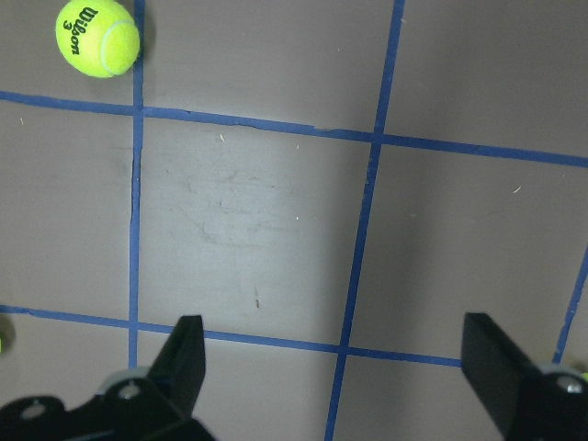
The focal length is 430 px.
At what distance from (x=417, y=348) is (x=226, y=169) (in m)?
0.29

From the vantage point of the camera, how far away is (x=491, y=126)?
1.374ft

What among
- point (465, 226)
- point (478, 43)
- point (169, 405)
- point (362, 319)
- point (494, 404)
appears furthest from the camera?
point (362, 319)

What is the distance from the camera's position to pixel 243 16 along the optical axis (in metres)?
0.40

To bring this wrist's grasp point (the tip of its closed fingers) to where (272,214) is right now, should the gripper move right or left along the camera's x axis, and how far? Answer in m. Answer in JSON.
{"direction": "left", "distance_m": 0.042}

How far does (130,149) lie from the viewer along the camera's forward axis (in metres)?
0.43

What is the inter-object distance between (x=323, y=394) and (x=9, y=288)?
1.227 feet

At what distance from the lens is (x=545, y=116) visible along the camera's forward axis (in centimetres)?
41.5

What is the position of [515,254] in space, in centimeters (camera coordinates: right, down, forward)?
(22.5, 3.7, 45.1)

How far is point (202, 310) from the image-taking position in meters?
0.48

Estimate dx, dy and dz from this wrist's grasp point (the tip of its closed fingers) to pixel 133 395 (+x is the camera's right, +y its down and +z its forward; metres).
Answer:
(-0.049, 0.001, -0.062)

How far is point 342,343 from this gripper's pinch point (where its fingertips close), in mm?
341

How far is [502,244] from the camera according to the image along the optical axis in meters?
0.45

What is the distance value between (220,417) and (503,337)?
465 millimetres

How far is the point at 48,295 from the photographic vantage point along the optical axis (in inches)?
18.77

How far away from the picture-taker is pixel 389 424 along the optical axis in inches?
20.04

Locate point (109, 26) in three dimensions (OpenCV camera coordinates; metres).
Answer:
(-0.157, -0.159, 0.352)

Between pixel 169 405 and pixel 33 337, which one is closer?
pixel 169 405

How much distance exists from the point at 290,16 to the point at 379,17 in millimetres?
83

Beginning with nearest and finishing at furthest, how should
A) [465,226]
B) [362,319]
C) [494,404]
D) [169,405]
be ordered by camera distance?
[169,405] < [494,404] < [465,226] < [362,319]

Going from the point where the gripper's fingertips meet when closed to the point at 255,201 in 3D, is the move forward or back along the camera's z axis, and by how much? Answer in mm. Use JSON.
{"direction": "forward", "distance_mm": 285}

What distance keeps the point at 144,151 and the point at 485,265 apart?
1.224 ft

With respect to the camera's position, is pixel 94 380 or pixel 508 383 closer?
pixel 508 383

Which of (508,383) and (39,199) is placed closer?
(508,383)

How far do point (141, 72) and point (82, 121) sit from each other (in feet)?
0.26

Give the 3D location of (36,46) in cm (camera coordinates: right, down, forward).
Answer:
(-25.5, -16.6, 41.1)

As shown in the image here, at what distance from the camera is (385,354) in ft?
1.59
